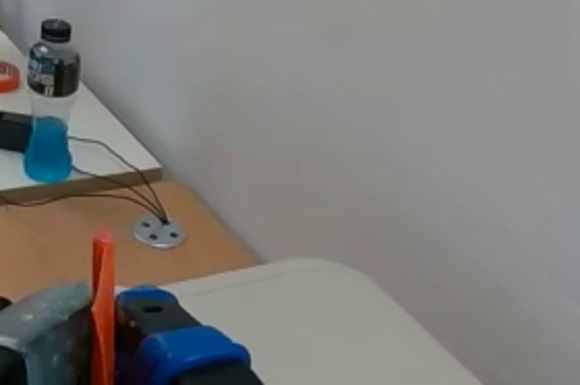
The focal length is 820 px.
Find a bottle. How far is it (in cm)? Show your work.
Pixel: (56, 65)
Edges: (50, 183), (56, 19)
Size in the image = sqrt((56 - 50)**2 + (183 - 19)**2) = 164 px
Physical size ~ 22.9 cm
Depth = focal length * physical size / size in the image = 820 * 22.9 / 164 = 114.5 cm
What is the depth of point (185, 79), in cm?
116.2
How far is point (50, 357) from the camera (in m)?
0.108
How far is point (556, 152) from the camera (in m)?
0.684
